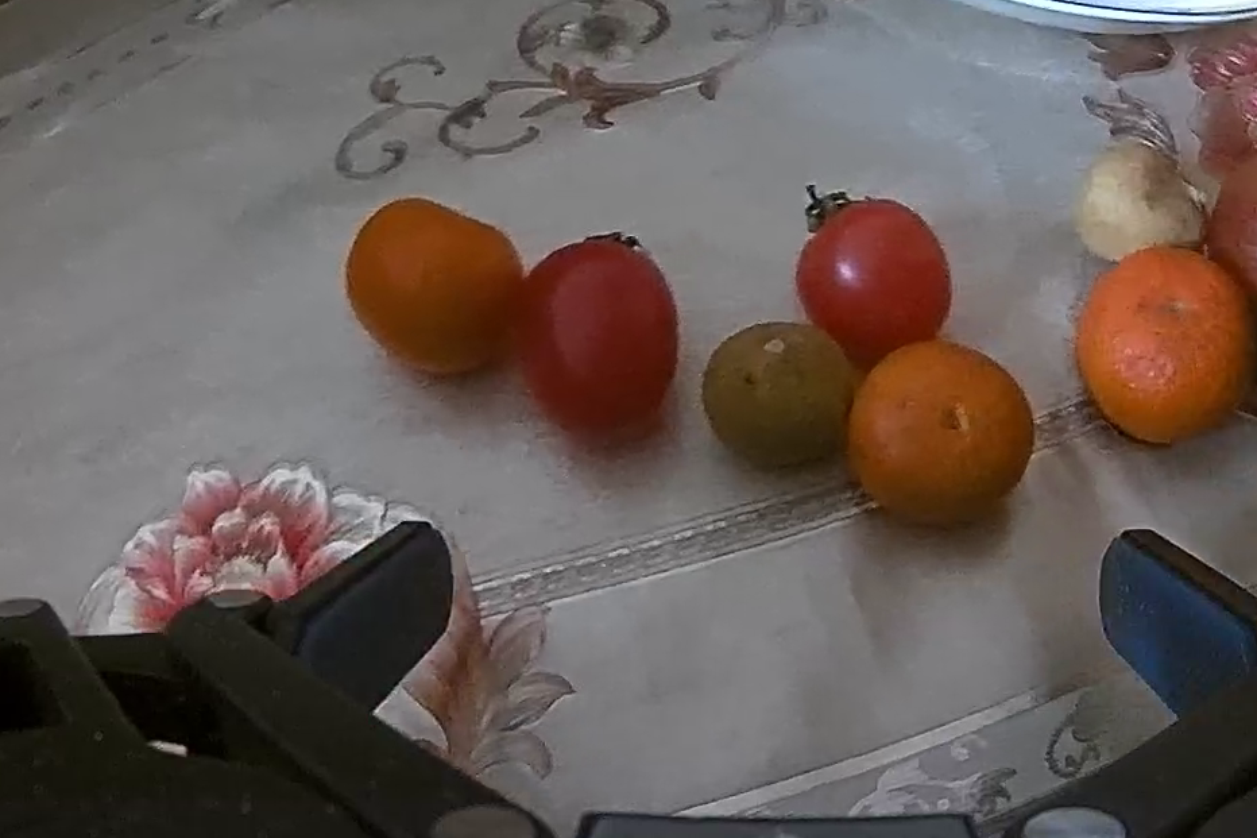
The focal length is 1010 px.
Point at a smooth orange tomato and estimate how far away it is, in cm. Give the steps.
Pixel: (434, 286)
Edge pixels: (404, 364), (463, 213)
Size in pixels = √((463 − 404)² + (364 − 213)²) = 162 px
Real size ≈ 3.0 cm
Depth = focal length × real size / size in pixels = 1010 × 3.0 / 162 = 18.7 cm
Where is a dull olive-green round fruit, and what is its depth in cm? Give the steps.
Pixel: (778, 394)
Edge pixels: (759, 468), (794, 322)
Size in pixels = √((794 − 759)² + (468 − 322)²) = 150 px
Real size ≈ 2.5 cm
Depth = focal length × real size / size in pixels = 1010 × 2.5 / 150 = 16.8 cm
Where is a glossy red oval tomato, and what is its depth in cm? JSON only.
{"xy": [596, 331], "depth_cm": 16.7}
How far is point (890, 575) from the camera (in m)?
0.168
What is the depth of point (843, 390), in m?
0.170
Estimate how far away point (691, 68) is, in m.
0.236
